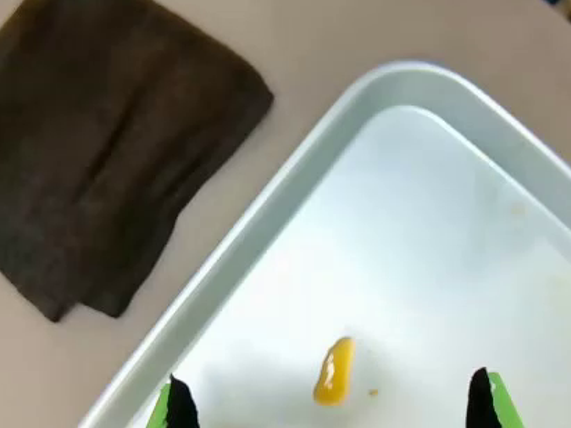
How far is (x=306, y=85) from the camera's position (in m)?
0.283

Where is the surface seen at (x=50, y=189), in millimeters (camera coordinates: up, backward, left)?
(14, -247, 123)

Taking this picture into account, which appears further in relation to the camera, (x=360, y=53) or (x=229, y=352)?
(x=360, y=53)

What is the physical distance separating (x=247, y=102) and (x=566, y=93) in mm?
210

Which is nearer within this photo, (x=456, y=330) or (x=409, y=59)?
(x=456, y=330)

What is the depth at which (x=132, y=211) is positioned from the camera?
0.816 feet

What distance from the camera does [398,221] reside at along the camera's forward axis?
0.869 ft

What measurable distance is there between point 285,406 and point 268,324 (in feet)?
0.138

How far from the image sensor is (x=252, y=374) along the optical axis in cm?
24.0

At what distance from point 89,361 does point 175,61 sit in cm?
16.6

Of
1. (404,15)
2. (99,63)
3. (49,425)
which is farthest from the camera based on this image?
(404,15)

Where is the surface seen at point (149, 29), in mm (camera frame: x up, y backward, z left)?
(106, -272, 78)

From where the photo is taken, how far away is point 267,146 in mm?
273

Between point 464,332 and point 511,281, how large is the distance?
41 mm

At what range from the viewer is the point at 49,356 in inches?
9.45

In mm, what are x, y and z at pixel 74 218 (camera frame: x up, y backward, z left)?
(-2, -245, 108)

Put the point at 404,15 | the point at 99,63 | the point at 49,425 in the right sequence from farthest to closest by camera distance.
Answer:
the point at 404,15 → the point at 99,63 → the point at 49,425

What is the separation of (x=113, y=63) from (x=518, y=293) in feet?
0.859

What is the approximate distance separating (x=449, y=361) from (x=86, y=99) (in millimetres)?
241

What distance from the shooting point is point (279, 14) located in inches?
11.46

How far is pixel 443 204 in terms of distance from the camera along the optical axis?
0.884 feet

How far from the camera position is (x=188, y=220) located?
26.0cm
